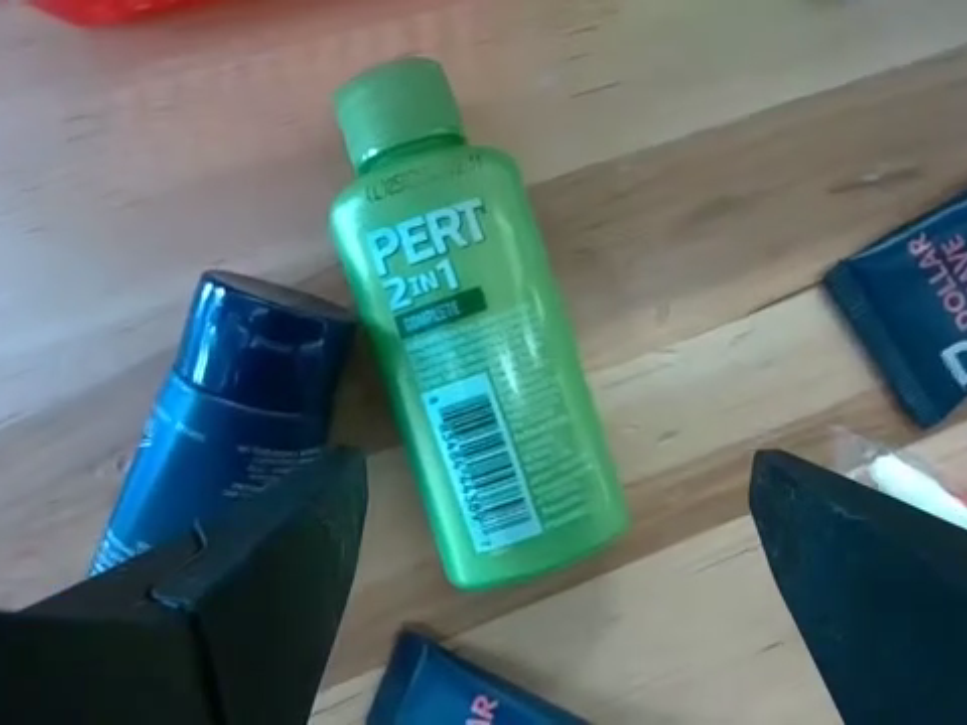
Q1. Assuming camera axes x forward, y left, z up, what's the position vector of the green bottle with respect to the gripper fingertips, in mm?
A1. 5, 14, 20

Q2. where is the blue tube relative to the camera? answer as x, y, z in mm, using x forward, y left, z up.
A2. 107, 45, -7

